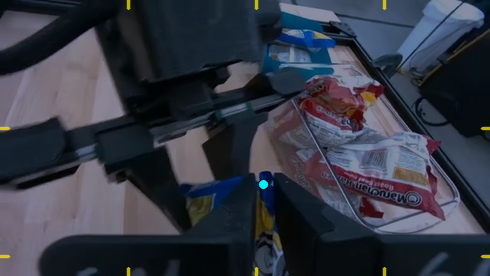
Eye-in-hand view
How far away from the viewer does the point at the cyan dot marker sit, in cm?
9.9 centimetres.
